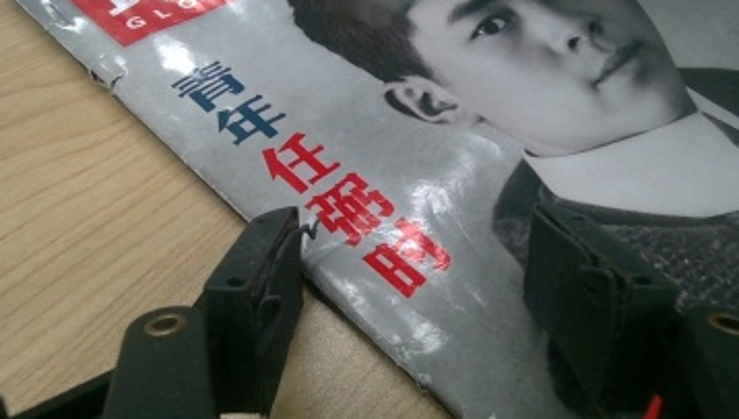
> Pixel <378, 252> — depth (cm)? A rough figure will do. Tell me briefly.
From where the picture was taken, pixel <378, 252> is about 11 centimetres away.
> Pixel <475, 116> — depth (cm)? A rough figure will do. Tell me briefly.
From where the picture was taken, pixel <475, 116> is about 13 centimetres away.
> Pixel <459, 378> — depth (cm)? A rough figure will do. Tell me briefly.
From where the picture was taken, pixel <459, 378> is about 10 centimetres away.
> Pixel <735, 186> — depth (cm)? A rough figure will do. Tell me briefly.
From where the picture was taken, pixel <735, 186> is about 12 centimetres away.
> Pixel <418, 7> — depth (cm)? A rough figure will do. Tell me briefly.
From where the picture was taken, pixel <418, 7> is about 16 centimetres away.
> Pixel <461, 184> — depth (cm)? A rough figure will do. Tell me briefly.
From where the picture was taken, pixel <461, 184> is about 12 centimetres away.
